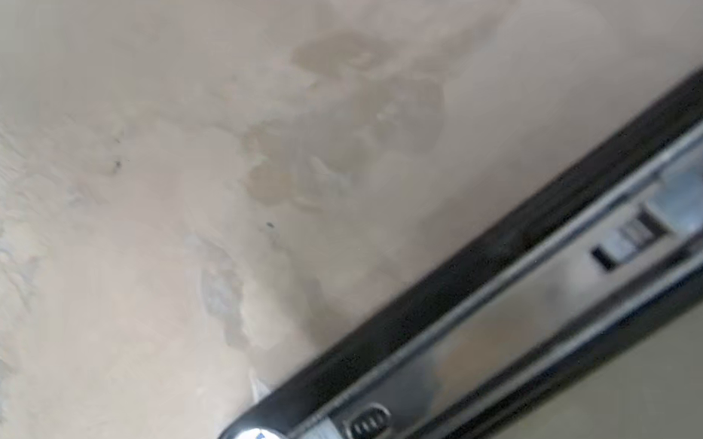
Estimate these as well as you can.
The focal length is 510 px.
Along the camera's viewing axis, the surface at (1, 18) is 198 mm out.
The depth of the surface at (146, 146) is 168 mm.
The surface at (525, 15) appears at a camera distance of 139 mm.
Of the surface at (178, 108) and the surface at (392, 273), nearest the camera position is the surface at (392, 273).
